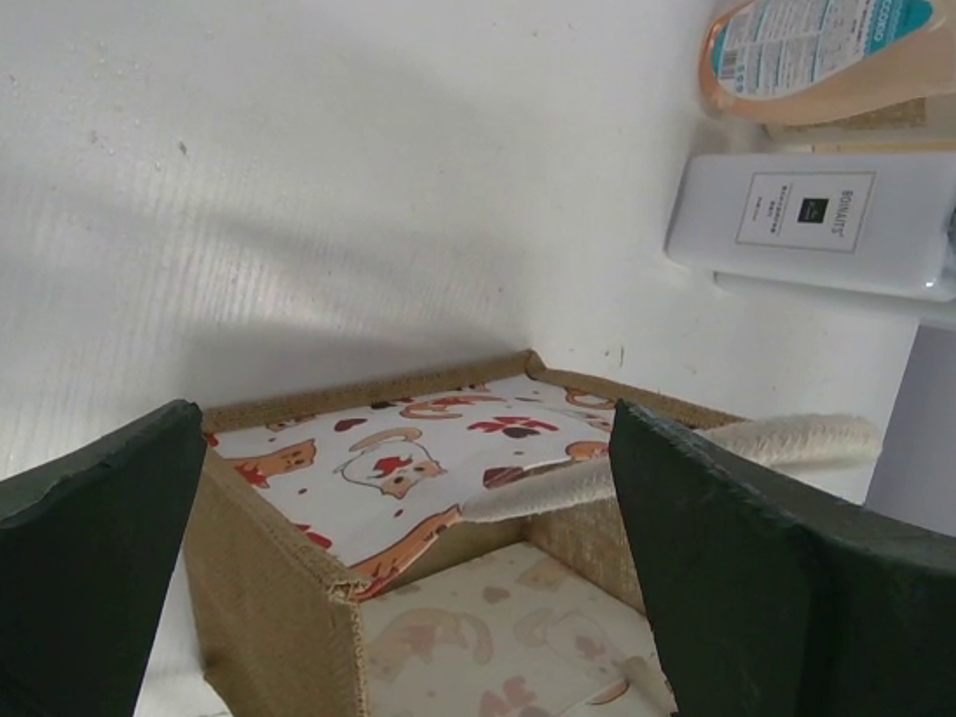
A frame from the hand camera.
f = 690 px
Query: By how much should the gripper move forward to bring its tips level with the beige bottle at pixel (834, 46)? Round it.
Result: 30 cm from the fingertips.
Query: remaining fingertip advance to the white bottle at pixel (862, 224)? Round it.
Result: The white bottle at pixel (862, 224) is 20 cm ahead.
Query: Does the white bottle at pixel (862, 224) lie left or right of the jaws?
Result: Right, judging by the image.
